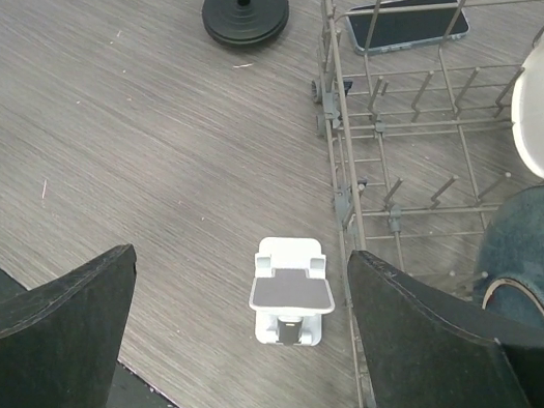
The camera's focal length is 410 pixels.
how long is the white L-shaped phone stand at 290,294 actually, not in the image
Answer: ~0.110 m.
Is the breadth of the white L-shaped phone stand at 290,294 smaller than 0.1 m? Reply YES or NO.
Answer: YES.
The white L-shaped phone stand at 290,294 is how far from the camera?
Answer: ~0.324 m.
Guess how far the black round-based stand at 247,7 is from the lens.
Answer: ~0.522 m.
